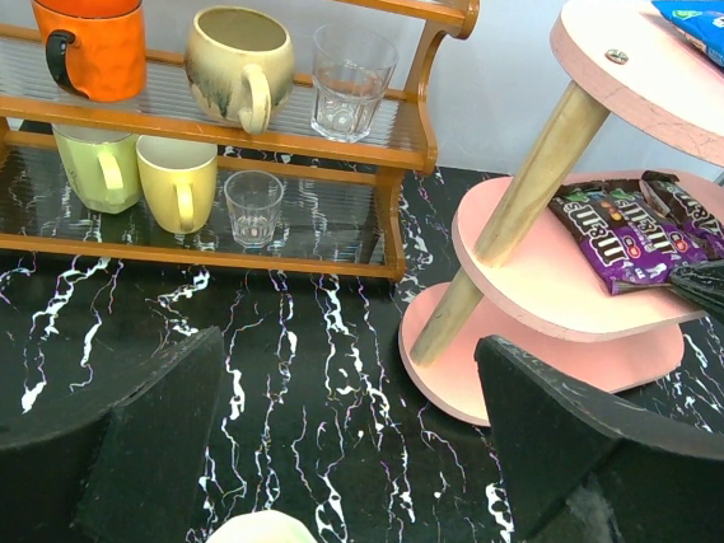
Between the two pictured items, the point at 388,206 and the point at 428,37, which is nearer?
the point at 428,37

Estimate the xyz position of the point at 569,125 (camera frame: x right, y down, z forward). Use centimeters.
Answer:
(12.4, -8.8, 29.7)

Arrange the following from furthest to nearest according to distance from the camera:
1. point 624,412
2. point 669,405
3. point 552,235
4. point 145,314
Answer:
point 669,405
point 145,314
point 552,235
point 624,412

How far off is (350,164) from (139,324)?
390 millimetres

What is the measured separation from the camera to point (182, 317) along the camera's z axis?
0.517 metres

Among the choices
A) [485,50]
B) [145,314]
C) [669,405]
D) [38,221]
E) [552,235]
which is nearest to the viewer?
[552,235]

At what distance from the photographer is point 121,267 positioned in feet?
1.768

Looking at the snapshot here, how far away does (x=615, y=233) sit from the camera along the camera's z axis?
425 mm

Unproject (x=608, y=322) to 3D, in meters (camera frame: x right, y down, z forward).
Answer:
(0.189, 0.039, 0.378)

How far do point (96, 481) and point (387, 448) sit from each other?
1.433 feet

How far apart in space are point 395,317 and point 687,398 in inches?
14.92

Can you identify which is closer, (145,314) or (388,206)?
(145,314)

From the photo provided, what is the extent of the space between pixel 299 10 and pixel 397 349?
41.4 cm

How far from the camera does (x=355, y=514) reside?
16.93 inches

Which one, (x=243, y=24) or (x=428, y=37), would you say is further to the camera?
(x=428, y=37)

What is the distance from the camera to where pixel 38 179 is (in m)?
0.585

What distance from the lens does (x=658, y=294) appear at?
1.345ft

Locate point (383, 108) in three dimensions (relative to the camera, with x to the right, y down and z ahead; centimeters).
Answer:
(2.5, -19.0, 58.2)

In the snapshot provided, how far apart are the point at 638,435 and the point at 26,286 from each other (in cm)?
57.0

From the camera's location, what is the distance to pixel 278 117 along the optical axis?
1.688 feet

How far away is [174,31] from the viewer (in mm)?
594

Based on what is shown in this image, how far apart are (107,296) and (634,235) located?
51.1 cm

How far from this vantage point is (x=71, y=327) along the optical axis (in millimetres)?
480
